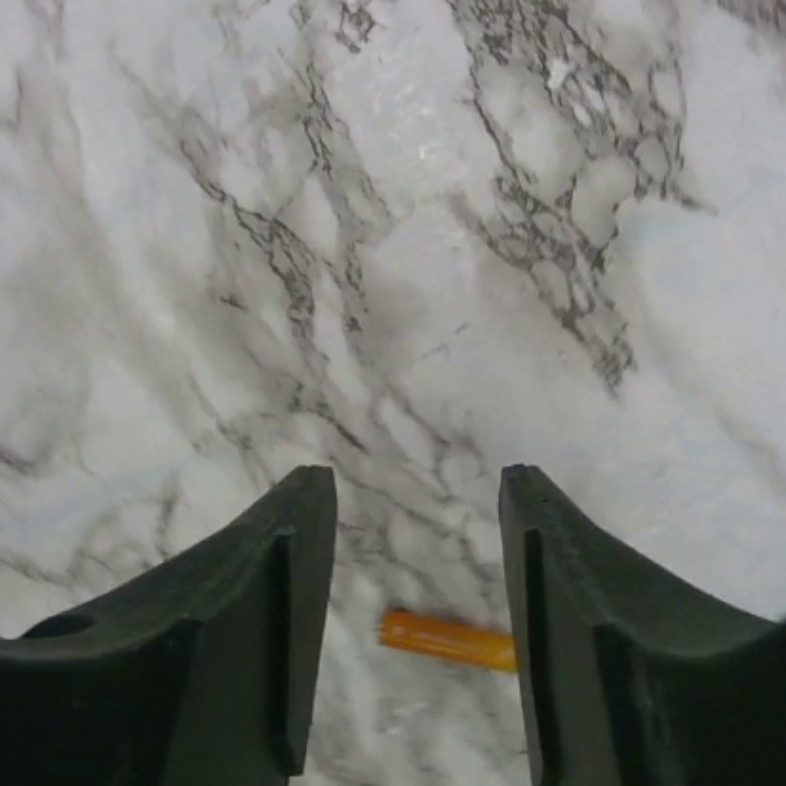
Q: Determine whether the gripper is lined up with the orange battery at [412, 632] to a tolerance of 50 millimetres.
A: no
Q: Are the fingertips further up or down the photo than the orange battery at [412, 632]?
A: up
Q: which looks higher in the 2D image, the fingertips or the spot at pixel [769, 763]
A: the fingertips
